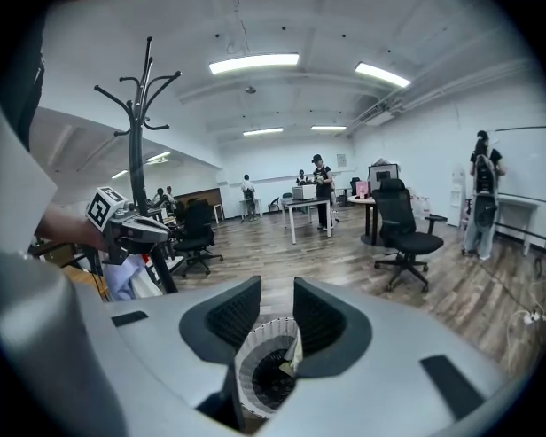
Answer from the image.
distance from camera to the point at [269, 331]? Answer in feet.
1.9
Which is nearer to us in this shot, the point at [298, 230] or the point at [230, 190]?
point at [298, 230]
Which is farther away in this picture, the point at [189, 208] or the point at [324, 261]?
point at [189, 208]
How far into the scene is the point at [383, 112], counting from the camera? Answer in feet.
7.7
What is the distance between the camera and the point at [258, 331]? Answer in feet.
1.7
